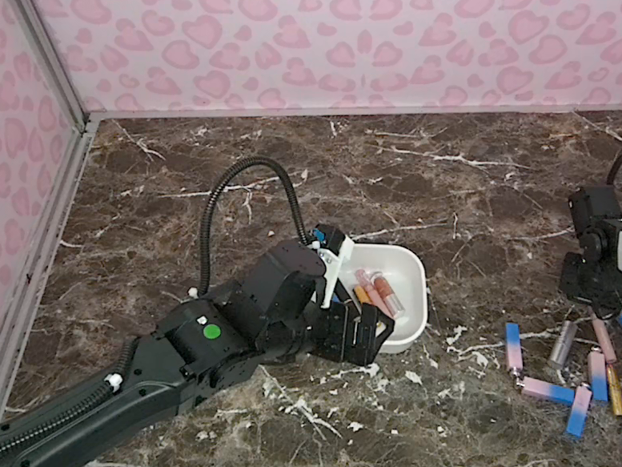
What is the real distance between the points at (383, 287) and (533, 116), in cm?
51.6
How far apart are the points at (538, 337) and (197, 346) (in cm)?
59.7
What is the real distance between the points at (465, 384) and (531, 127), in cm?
56.1
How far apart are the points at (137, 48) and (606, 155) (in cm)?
93.4
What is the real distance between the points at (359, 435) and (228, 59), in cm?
71.6
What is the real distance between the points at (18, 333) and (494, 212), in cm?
82.4
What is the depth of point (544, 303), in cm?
96.9
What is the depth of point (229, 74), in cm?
121.5
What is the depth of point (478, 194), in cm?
111.3
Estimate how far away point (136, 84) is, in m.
1.226
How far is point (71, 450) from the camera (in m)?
0.453
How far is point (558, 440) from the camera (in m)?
0.833
